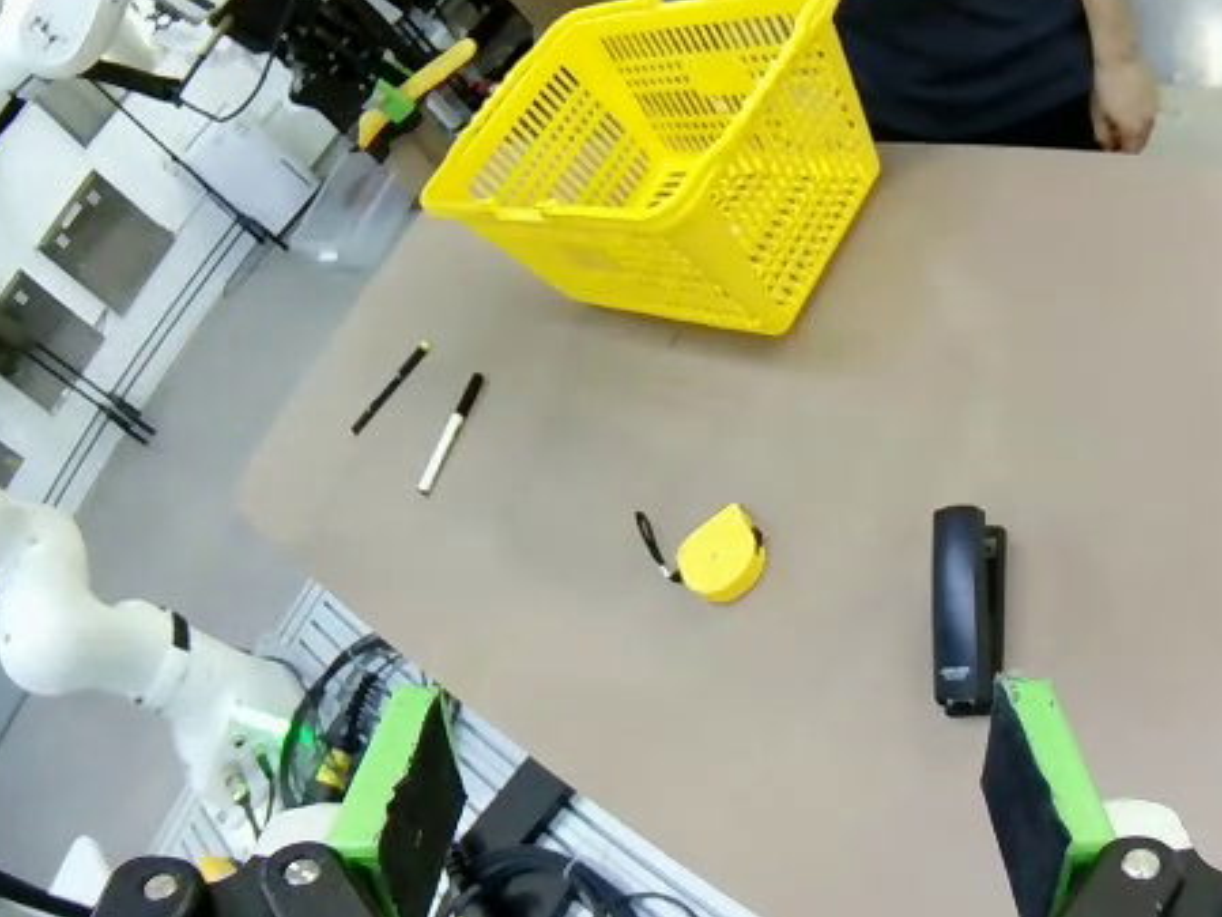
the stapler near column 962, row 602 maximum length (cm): 12
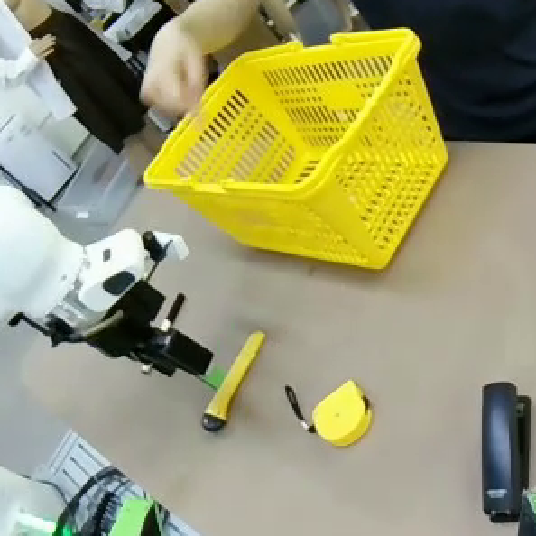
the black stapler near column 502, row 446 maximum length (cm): 12
